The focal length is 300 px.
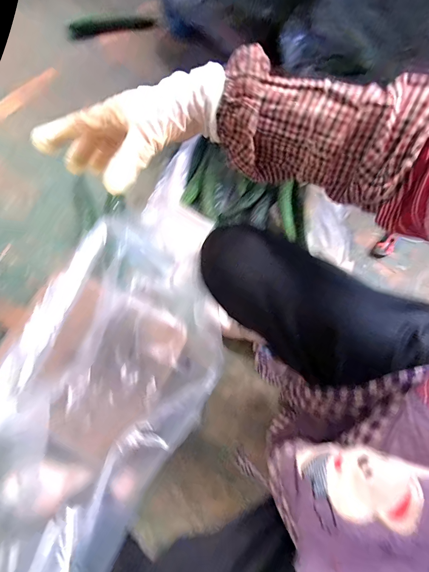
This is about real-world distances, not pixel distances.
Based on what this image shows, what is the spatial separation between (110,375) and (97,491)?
29.4cm

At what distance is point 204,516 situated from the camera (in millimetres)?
624

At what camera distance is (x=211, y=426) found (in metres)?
0.665

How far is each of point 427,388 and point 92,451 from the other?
0.572 meters

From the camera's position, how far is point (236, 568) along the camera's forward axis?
0.318 m

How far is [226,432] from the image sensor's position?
0.664 m

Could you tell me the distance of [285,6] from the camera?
0.649 metres

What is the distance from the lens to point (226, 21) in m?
0.763

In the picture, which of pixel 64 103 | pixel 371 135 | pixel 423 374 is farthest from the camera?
pixel 64 103

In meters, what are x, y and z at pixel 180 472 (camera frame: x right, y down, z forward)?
(-0.076, 0.413, 0.657)

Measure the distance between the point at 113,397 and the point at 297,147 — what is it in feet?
1.604

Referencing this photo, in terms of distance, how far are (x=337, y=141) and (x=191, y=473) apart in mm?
693

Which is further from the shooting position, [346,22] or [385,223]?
[346,22]

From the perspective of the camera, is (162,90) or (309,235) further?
(309,235)

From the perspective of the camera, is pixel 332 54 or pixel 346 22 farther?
pixel 332 54

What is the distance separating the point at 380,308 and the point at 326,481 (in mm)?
196

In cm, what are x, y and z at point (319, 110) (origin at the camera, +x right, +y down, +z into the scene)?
(8.8, -14.7, 24.8)

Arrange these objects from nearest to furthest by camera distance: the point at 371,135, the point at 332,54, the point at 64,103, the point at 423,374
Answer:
the point at 371,135 → the point at 423,374 → the point at 332,54 → the point at 64,103

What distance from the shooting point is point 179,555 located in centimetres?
32.9

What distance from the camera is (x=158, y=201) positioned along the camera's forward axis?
2.554 feet

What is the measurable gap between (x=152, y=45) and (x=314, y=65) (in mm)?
683

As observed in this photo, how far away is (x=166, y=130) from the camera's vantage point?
0.269 m

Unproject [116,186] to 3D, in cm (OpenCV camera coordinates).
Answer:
(-8.7, -8.8, 26.3)
